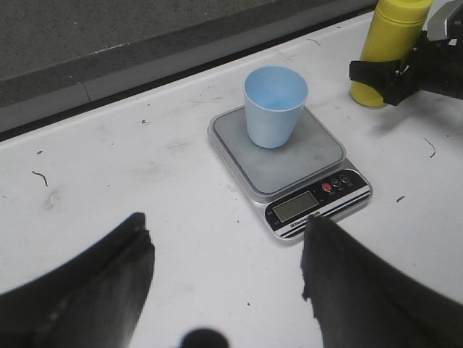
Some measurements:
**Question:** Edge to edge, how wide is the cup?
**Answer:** 6.6 centimetres

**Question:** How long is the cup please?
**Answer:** 9.9 centimetres

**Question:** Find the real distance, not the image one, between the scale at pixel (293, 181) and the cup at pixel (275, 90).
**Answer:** 11.4 centimetres

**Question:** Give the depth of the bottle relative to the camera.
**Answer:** 44.5 centimetres

